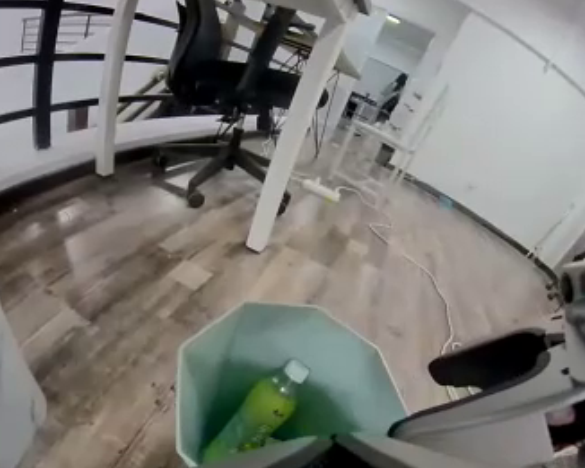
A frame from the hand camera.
What's the camera's distance to pixel (223, 174)? Tell me briefly.
Answer:
The photo places pixel (223, 174) at a depth of 133 centimetres.
Pixel (530, 126) or pixel (304, 171): which one is farther away from the camera? Use a full sentence.
Answer:
In terms of distance to the camera, between pixel (530, 126) and pixel (304, 171) the larger belongs to pixel (530, 126).
Camera-wise, pixel (359, 228) or pixel (130, 208), which is closer? Use a full sentence.
Answer:
Between pixel (359, 228) and pixel (130, 208), the one that comes first in depth is pixel (130, 208).
Pixel (402, 207) — depth? Tell me briefly.
Answer:
In camera coordinates, pixel (402, 207) has a depth of 203 centimetres.
Pixel (494, 174) is how far from the camera? Use a full sentence.
Answer:
From the viewpoint of this photo, pixel (494, 174) is 274 centimetres away.
From pixel (223, 174), how far is pixel (494, 174)? Use a full sentence.
Answer:
A straight line from pixel (223, 174) to pixel (494, 174) would be 302 centimetres long.
